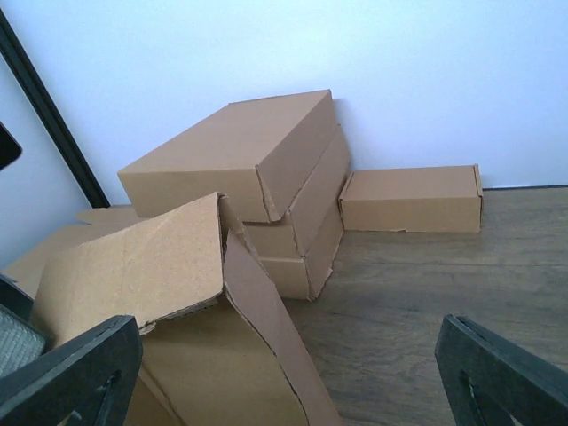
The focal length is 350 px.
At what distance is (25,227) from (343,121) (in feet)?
2.212

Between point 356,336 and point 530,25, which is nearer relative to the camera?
point 356,336

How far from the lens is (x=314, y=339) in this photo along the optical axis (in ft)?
1.197

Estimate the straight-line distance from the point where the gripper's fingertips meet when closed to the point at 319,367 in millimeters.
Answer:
271

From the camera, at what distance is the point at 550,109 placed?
46.6 centimetres

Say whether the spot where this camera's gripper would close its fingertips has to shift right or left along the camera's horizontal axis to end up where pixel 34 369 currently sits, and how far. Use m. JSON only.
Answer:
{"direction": "left", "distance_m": 0.048}

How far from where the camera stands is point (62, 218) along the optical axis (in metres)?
0.785

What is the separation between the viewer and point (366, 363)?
0.328 m

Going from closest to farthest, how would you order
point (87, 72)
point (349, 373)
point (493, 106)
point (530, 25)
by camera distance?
point (349, 373), point (530, 25), point (493, 106), point (87, 72)

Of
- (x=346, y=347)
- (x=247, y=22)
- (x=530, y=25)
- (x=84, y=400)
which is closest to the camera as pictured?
(x=84, y=400)

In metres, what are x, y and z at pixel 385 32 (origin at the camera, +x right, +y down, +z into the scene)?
(0.142, -0.249, 0.474)

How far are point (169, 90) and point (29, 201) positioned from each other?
15.38 inches

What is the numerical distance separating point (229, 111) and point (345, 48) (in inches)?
7.72

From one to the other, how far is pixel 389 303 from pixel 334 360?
0.302 feet

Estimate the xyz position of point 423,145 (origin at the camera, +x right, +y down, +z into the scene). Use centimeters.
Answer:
(22.3, -10.6, 54.4)

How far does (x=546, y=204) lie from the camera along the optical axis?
46.2 centimetres

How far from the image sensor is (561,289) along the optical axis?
1.134 feet

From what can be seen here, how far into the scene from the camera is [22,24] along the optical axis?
0.654m

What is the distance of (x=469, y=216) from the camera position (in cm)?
44.0

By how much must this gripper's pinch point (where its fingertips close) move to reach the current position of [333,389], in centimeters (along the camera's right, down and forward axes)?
(4.5, 12.6, 21.9)

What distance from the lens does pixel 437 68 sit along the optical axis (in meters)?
0.479

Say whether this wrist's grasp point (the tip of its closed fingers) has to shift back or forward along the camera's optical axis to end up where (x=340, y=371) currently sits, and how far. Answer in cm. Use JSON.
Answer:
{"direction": "forward", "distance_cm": 23.3}

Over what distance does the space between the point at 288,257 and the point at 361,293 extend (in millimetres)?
97

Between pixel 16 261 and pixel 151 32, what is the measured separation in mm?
496

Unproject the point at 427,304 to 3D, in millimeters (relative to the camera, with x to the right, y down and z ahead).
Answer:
(155, 99, 369)

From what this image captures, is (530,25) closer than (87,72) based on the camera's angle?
Yes

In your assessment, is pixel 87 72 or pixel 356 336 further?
pixel 87 72
